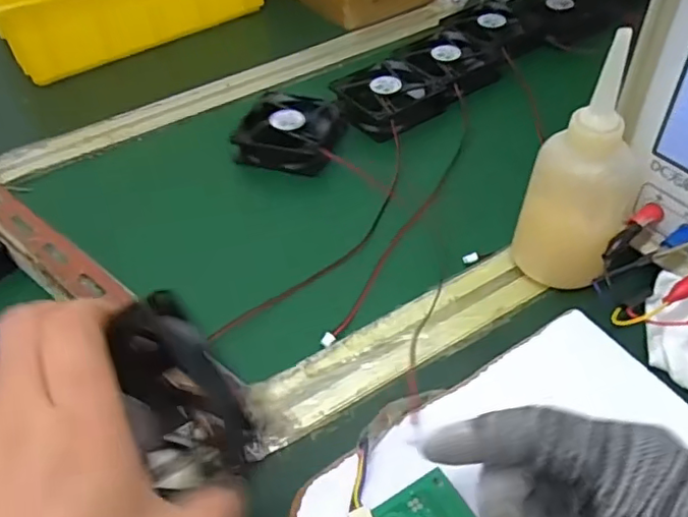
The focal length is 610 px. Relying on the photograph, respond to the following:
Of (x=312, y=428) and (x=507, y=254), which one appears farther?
(x=507, y=254)

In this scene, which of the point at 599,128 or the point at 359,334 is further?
the point at 359,334

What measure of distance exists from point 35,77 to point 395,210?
409mm

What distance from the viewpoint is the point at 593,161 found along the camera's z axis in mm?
353

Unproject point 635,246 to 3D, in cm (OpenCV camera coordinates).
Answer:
(19.4, -0.8, 40.7)

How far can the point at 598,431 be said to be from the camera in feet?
0.76

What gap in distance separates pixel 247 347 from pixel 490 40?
0.39m

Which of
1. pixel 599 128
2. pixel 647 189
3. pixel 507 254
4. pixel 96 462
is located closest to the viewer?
pixel 96 462

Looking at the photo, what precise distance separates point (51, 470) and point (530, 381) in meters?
0.25

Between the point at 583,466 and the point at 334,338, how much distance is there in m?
0.19

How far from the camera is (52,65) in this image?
617 mm

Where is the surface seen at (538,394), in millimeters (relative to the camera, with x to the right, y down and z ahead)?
(109, 76, 342)

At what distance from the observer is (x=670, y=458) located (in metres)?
0.22

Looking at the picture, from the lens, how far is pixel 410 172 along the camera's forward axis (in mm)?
513

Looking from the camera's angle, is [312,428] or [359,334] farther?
[359,334]

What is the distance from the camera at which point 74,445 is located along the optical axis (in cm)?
19.9

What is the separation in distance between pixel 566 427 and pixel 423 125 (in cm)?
38.0

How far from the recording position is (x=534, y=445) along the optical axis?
23.6cm

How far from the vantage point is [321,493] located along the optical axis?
1.018 feet

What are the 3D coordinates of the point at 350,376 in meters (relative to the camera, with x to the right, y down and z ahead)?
(0.004, 0.072, 0.374)

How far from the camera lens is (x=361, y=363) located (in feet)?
1.24

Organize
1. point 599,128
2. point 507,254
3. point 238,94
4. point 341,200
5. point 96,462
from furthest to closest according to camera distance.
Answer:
1. point 238,94
2. point 341,200
3. point 507,254
4. point 599,128
5. point 96,462
